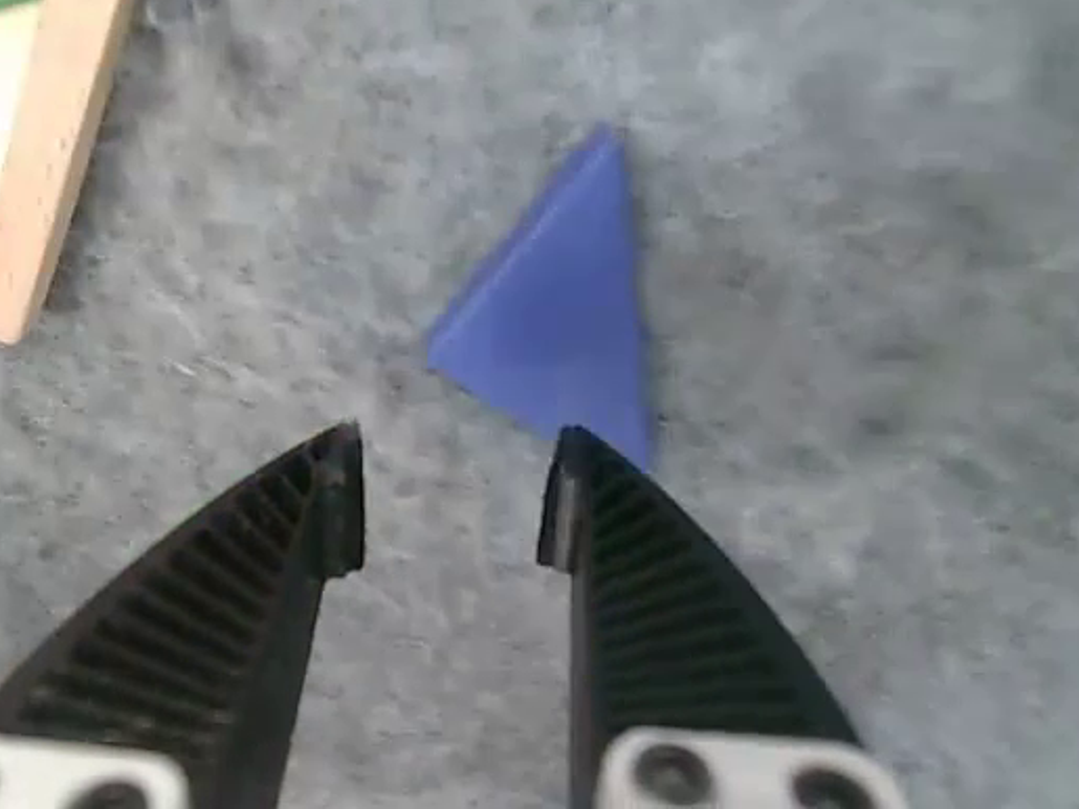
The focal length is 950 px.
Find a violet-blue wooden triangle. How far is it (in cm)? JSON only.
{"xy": [560, 317], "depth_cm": 14.3}
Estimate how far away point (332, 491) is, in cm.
11.2
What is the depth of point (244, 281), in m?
0.153
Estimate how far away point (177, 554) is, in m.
0.099
